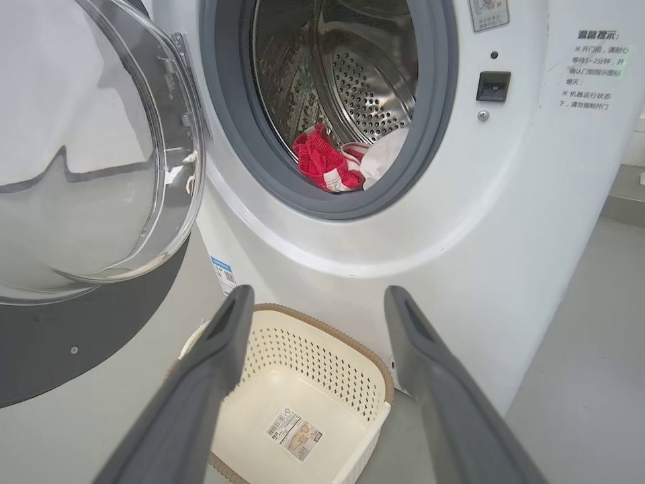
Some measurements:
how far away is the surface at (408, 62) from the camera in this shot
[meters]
0.66 metres
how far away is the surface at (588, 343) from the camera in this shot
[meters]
0.62 metres
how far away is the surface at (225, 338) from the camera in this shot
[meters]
0.08 metres
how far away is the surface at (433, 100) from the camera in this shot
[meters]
0.31 metres
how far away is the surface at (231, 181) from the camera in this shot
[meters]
0.56 metres
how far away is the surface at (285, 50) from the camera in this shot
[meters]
0.71 metres
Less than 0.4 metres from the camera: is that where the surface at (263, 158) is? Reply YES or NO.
NO
